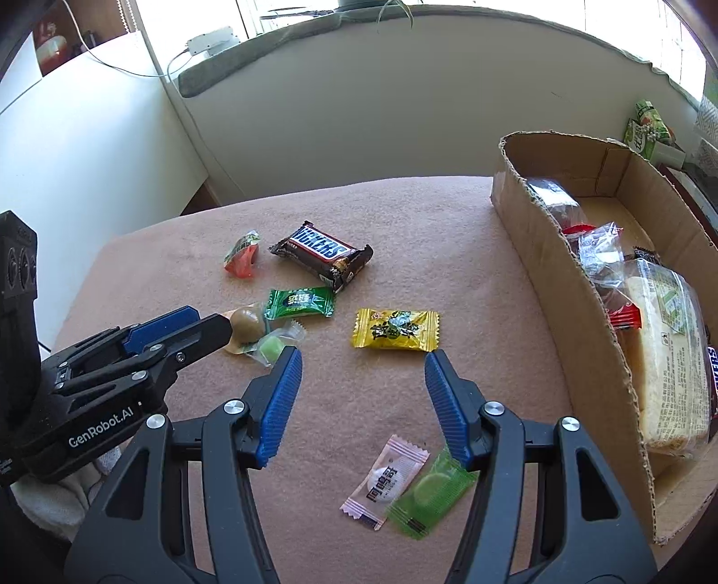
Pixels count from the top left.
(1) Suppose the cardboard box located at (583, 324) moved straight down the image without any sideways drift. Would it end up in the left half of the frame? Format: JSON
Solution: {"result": "no"}
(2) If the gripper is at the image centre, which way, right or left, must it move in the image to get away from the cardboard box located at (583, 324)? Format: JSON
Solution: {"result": "left"}
